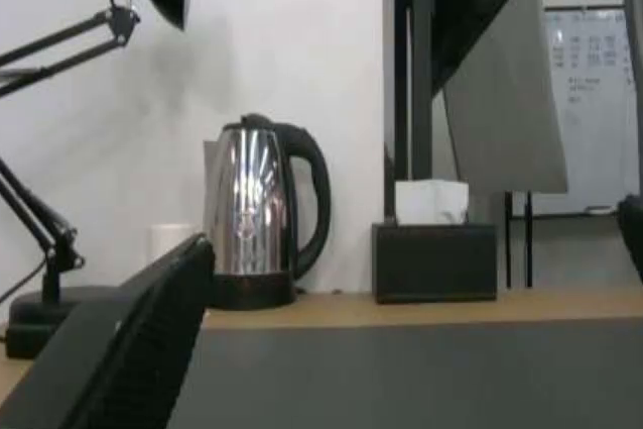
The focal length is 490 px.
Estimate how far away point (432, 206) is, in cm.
84.7
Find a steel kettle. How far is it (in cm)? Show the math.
Location: (252, 198)
Edge pixels: (205, 211), (330, 211)
Span in pixels = 330 - 205 = 125 px
Physical span ≈ 20.1 cm
Distance from the camera = focal length · physical span / span in pixels = 490 · 20.1 / 125 = 78.8 cm
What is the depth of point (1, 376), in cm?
48.0
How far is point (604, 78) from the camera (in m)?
2.657
